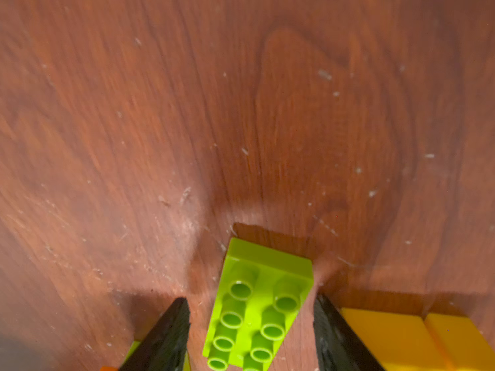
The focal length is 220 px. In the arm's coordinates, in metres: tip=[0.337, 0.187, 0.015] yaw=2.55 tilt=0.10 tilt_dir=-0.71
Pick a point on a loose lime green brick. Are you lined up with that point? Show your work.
Loose lime green brick: pixel (261, 309)
Spot straight below the gripper: (255, 311)
Error right in the image ≈ 0.003 m
Error up in the image ≈ 0.012 m
Image right, in the arm's axes = (cos(yaw), sin(yaw)) = (cos(2.55), sin(2.55)) = (-0.830, 0.558)
Image up, in the arm's axes = (-sin(yaw), cos(yaw)) = (-0.558, -0.830)
Move = error right · image right + error up · image up = 0.003 · (-0.830, 0.558) + 0.012 · (-0.558, -0.830) = (-0.009, -0.008) m
New position = tip + move = (0.337, 0.187) + (-0.009, -0.008) = (0.328, 0.179) m
Distance to move = √((-0.009)² + (-0.008)²) = 0.012 m
Lined up (within 0.02 m)? 0.012 < 0.02, so yes
